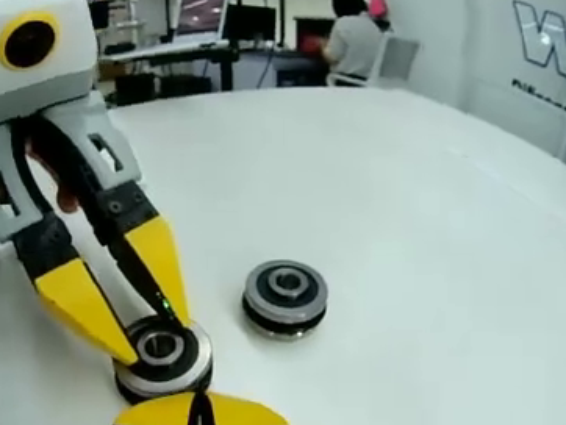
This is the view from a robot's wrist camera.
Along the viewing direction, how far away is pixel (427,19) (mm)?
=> 1942
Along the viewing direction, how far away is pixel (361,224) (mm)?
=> 261
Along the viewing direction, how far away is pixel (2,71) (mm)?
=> 78
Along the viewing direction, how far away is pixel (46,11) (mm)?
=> 79
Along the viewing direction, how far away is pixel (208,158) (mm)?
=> 342
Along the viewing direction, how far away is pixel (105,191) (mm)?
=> 126
